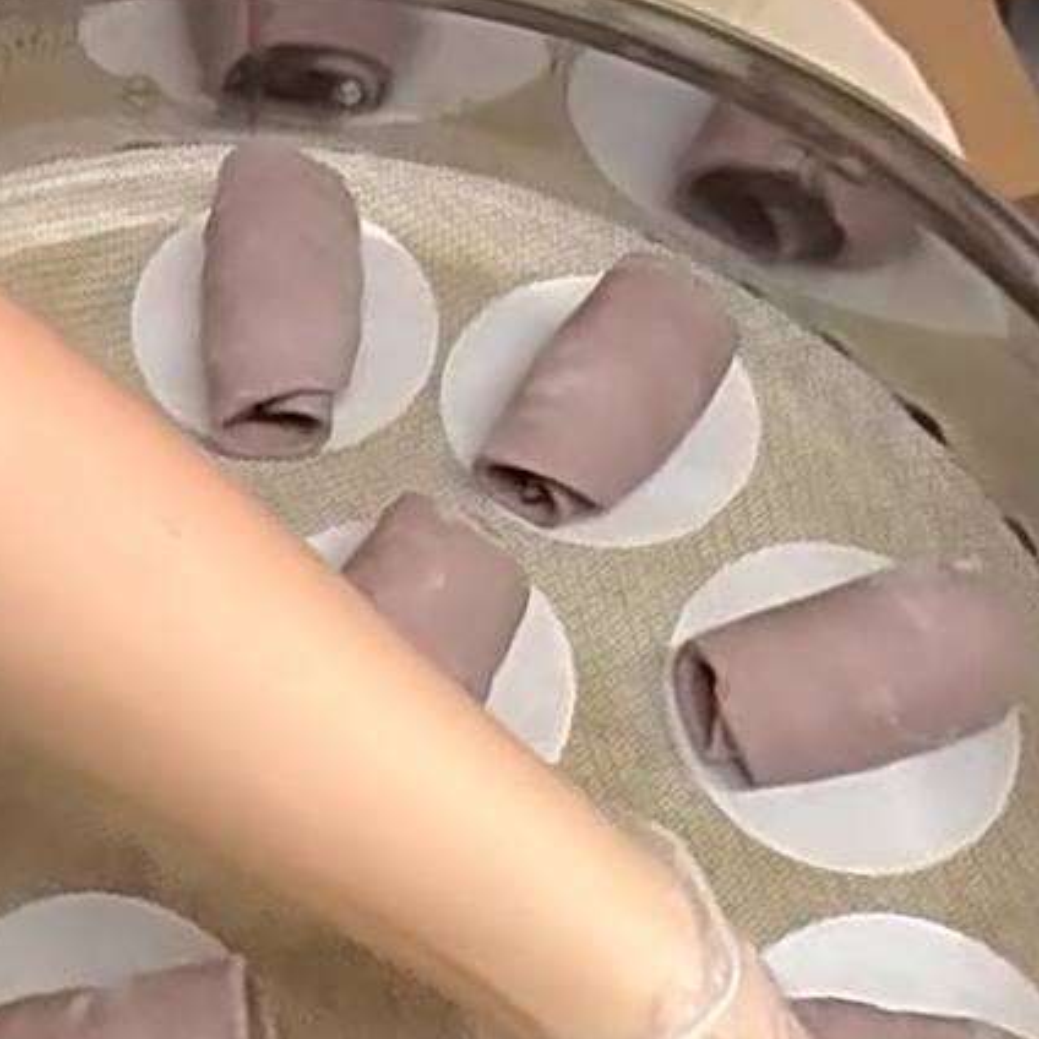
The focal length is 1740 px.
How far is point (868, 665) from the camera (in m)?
0.462
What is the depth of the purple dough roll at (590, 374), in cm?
52.7
